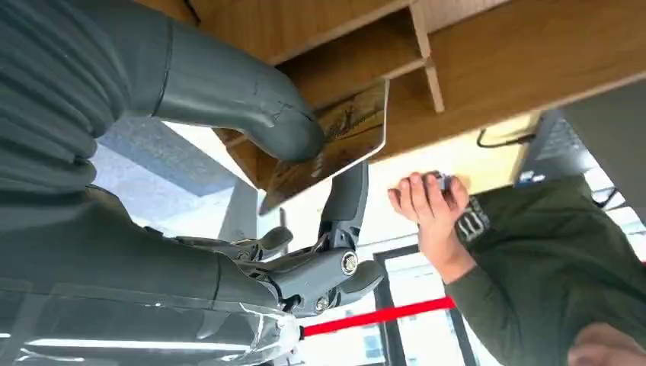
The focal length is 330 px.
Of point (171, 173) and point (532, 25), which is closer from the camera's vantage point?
point (532, 25)

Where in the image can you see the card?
(335, 144)

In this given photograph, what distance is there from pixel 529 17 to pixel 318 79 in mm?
107

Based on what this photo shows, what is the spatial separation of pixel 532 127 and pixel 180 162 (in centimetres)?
165.2

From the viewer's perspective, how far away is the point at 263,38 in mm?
151

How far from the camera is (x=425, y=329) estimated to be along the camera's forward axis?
3156mm

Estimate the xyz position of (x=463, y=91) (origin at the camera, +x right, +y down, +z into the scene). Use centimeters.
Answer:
(6.7, -4.5, 15.8)

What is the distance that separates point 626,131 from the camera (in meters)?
0.294

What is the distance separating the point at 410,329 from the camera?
3.213 m

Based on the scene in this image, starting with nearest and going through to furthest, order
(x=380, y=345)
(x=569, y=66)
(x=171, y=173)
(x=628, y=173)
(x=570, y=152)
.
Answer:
1. (x=569, y=66)
2. (x=628, y=173)
3. (x=570, y=152)
4. (x=171, y=173)
5. (x=380, y=345)

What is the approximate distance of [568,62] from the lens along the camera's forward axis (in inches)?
5.60

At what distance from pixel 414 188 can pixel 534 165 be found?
0.186 meters

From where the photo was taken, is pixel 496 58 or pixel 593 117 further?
pixel 593 117

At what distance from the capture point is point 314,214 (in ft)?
1.868

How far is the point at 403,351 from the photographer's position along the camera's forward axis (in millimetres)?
3109

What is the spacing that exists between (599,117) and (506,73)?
0.782ft

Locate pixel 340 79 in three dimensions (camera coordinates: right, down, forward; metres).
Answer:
(0.008, -0.050, 0.156)

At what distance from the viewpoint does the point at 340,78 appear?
0.514 feet
